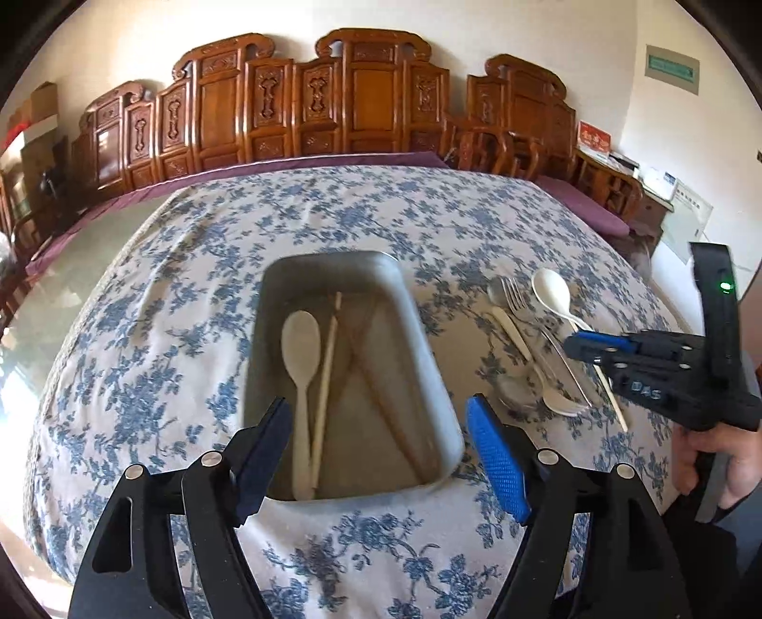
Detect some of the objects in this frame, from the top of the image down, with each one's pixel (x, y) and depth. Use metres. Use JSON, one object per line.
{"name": "carved wooden sofa", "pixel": [526, 99], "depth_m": 1.047}
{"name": "purple seat cushion", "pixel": [604, 222], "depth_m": 0.885}
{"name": "white plastic spoon", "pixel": [549, 287], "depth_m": 0.317}
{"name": "metal fork", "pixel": [517, 304], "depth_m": 0.317}
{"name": "white plastic spoon", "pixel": [300, 341], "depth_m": 0.237}
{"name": "metal spoon", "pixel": [513, 392], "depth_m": 0.233}
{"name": "gray metal tray", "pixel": [392, 425], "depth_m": 0.211}
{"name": "wooden chopstick", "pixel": [397, 435], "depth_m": 0.205}
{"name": "wooden chopstick", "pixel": [316, 449], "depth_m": 0.191}

